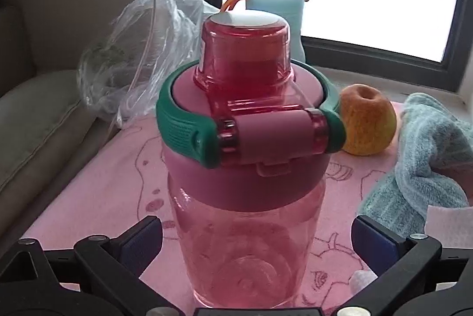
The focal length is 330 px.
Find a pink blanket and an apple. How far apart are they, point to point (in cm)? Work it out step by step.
Pink blanket: pixel (115, 197), depth ≈ 28.6 cm
Apple: pixel (367, 121), depth ≈ 32.1 cm
Difference in the image plane ≈ 25.8 cm
Depth difference = 32.1 − 28.6 = 3.5 cm
Straight-line distance = √(difference in the image plane² + depth difference²) = √(25.8² + 3.5²) = 26.0 cm
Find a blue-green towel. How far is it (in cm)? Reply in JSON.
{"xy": [444, 149], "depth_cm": 26.9}
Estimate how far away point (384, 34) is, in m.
0.508
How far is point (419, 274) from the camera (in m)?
0.073
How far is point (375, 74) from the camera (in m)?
0.522
